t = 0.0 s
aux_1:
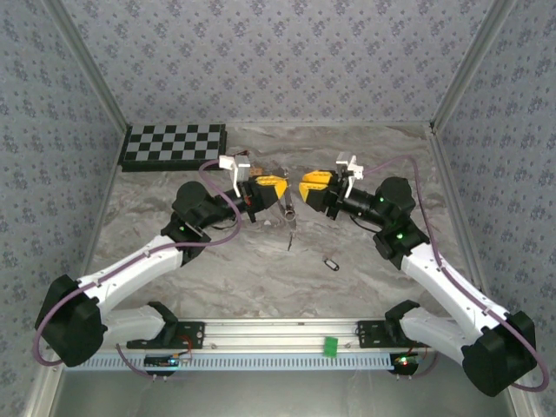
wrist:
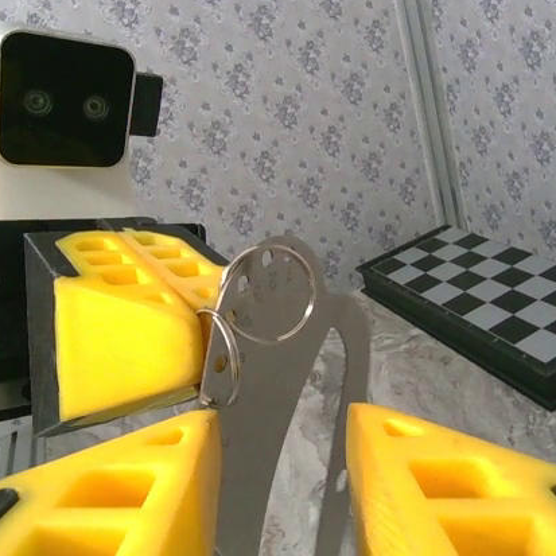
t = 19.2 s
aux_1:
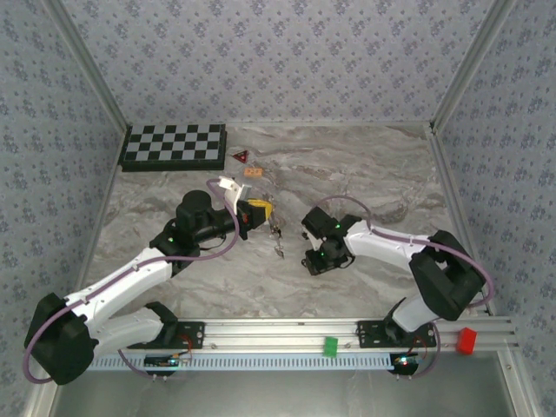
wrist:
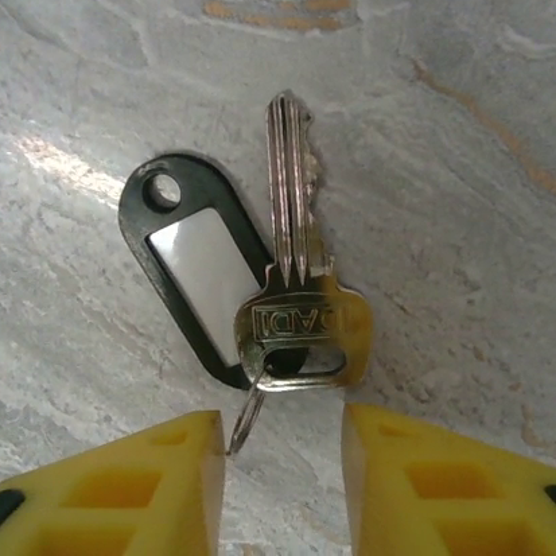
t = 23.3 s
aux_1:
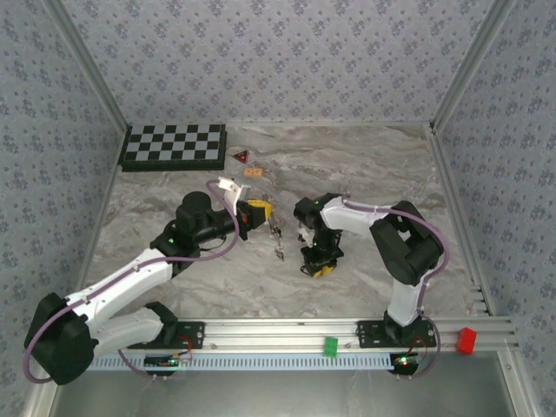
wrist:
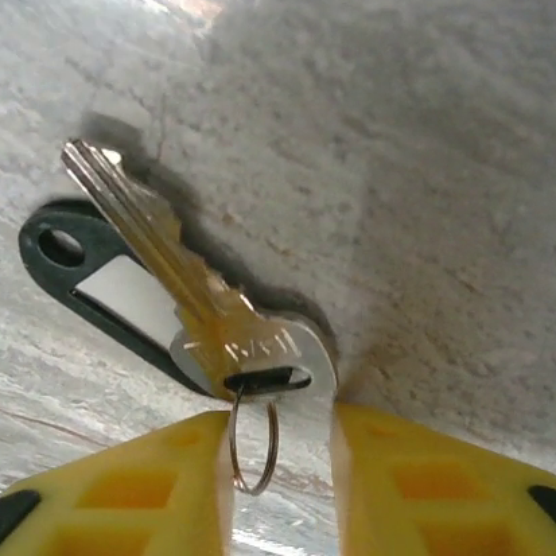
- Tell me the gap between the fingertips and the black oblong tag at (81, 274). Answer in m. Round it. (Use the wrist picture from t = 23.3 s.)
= 0.04
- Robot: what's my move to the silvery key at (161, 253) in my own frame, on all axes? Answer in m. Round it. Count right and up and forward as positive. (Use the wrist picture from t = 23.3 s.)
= -0.02, 0.04, -0.01
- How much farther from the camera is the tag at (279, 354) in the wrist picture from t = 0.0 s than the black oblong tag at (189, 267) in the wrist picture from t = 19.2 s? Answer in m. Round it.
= 0.02
